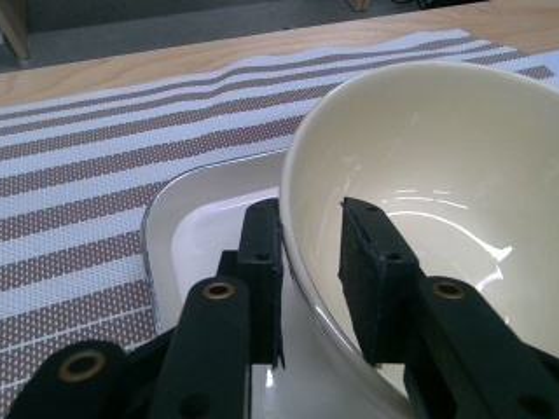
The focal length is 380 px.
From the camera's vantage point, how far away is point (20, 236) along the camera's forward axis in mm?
158

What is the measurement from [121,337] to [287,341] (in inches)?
2.41

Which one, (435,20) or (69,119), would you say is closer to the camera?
(69,119)

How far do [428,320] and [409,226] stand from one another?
99mm

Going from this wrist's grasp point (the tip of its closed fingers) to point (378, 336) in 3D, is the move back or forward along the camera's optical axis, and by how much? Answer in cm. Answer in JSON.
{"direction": "back", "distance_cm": 3.8}

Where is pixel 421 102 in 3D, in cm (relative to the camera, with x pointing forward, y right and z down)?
(13.7, 5.1, -3.9)

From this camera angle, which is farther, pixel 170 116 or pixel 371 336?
pixel 170 116

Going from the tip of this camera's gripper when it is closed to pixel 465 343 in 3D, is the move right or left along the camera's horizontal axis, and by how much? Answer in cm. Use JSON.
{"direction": "right", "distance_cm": 2.0}

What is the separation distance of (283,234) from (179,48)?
0.235m

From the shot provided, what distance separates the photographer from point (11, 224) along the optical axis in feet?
0.527

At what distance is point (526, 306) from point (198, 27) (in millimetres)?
1376

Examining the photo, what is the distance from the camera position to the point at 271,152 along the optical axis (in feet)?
0.557

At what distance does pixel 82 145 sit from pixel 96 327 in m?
0.094

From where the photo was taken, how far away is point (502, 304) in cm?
13.9

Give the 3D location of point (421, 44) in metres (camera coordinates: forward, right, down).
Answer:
(0.282, 0.106, -0.123)

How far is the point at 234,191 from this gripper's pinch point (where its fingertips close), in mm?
67

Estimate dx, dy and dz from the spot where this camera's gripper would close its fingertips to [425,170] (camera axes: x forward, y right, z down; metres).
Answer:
(0.035, 0.049, -0.023)

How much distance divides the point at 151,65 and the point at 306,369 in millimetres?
220

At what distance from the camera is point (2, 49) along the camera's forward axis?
1.119m

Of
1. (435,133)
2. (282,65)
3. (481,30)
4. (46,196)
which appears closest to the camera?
(435,133)

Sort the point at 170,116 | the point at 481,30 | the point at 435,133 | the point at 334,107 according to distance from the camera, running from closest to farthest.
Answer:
the point at 334,107, the point at 435,133, the point at 170,116, the point at 481,30

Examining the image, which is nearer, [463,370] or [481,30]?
[463,370]

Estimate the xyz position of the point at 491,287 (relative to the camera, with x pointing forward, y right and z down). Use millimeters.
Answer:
(145, 81, 30)

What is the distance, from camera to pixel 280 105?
0.697 ft

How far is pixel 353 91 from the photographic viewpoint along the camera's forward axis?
105 millimetres

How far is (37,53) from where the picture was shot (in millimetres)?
1162

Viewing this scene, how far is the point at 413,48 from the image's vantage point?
0.279m
